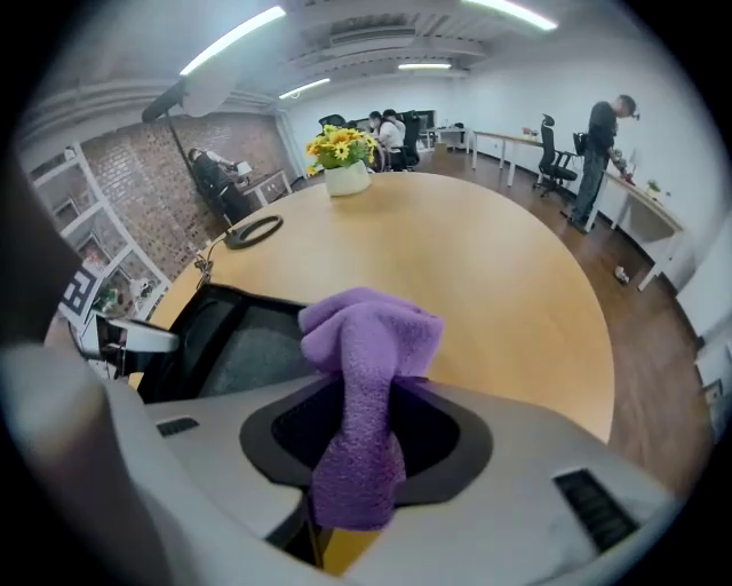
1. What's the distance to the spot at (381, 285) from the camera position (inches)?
7.7 in
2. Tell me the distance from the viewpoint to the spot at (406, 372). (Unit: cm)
11.2 cm
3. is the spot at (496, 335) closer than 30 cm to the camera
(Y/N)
Y
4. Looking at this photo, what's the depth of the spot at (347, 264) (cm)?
23.2 cm
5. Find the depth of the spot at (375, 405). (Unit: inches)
3.6 in
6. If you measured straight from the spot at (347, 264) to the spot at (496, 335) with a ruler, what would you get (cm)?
19.0 cm
